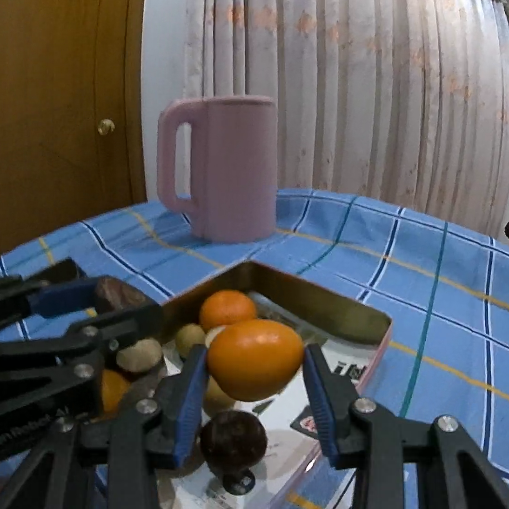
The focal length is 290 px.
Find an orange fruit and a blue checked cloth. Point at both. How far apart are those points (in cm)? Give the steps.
Orange fruit: pixel (255, 357), depth: about 10.6 cm
Blue checked cloth: pixel (490, 344), depth: about 21.5 cm
Offset across the image: about 25.0 cm
Depth offset = 21.5 - 10.6 = 10.9 cm
Straight-line distance = sqrt(offset across the image^2 + depth offset^2) = sqrt(25.0^2 + 10.9^2) = 27.3 cm
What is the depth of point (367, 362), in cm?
20.3
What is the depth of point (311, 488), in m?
0.13
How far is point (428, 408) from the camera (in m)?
0.17
